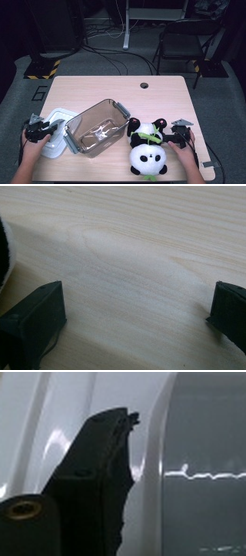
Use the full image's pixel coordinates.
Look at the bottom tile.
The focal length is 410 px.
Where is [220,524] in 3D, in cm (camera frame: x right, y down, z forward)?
(2.1, 1.3, 8.7)

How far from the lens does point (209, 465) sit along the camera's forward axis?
0.094m

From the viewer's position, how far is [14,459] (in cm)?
14.9

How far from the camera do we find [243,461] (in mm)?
93

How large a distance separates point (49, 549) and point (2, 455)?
0.305ft

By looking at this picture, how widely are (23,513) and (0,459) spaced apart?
80mm

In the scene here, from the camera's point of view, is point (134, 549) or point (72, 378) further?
point (72, 378)

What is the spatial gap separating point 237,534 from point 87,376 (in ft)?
0.341

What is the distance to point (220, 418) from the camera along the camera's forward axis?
0.103m

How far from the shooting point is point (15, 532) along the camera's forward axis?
0.223 feet

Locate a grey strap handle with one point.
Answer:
[214,508]

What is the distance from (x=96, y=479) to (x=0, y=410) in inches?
3.70

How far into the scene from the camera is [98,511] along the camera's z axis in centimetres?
7.7

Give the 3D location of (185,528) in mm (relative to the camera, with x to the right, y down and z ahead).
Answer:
(13, 14, 88)

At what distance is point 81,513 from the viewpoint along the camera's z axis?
77 mm

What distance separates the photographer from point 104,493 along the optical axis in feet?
0.254
